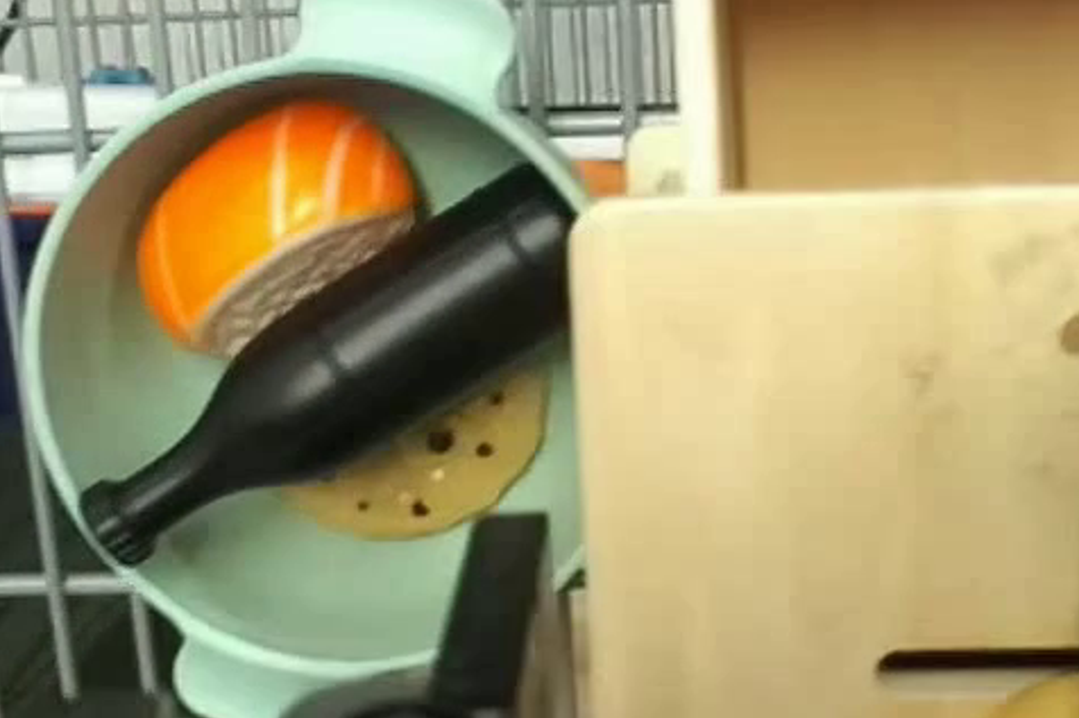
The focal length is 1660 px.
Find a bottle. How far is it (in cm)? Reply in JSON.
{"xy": [357, 340], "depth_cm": 31.4}
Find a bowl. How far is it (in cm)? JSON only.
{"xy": [109, 304], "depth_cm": 33.0}
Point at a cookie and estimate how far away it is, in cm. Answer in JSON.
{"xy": [436, 463], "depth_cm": 35.1}
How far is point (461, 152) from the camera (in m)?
0.330
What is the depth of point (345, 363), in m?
0.314
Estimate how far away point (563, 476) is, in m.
0.342
